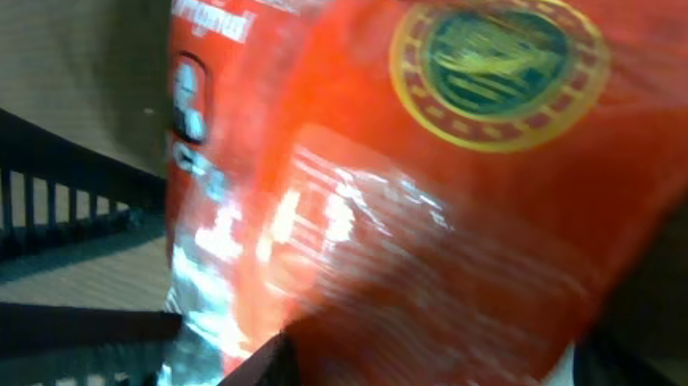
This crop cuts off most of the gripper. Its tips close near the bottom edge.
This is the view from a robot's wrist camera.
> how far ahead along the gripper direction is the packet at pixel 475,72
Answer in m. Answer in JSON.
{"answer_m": 0.006}
